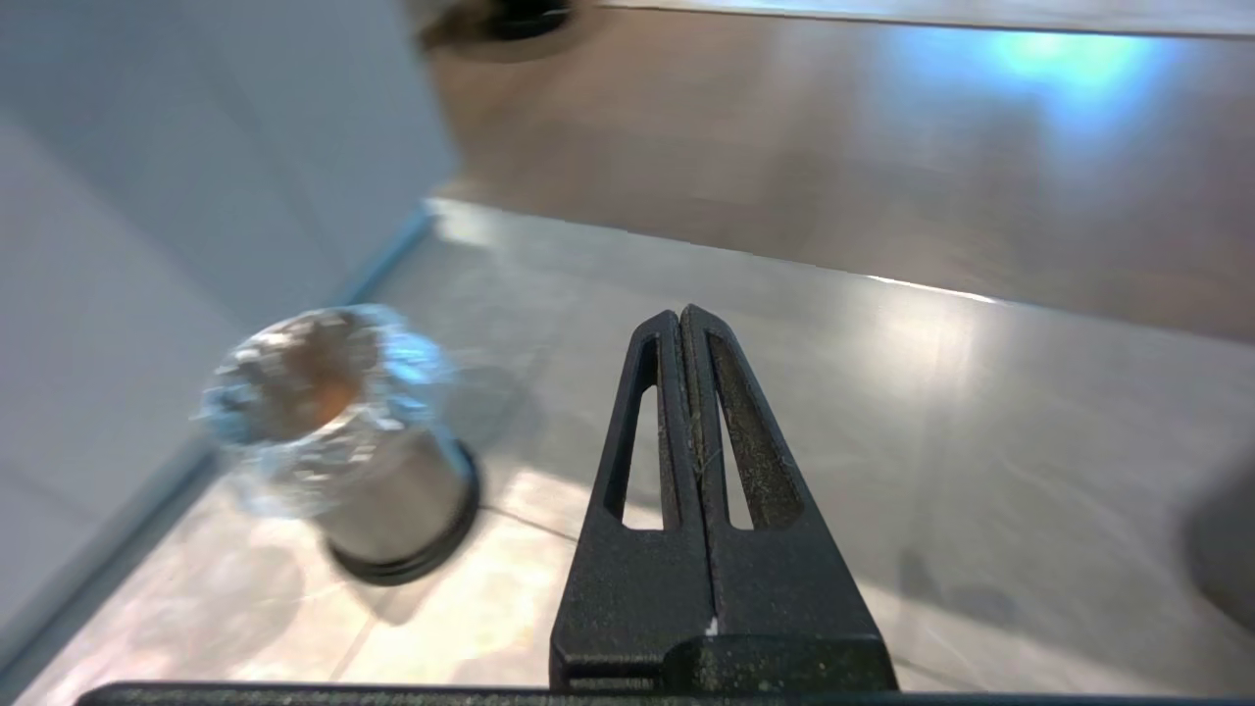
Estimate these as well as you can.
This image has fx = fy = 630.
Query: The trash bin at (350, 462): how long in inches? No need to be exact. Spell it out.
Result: Fourteen inches.
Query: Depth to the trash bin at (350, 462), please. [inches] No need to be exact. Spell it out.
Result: Twenty-four inches.
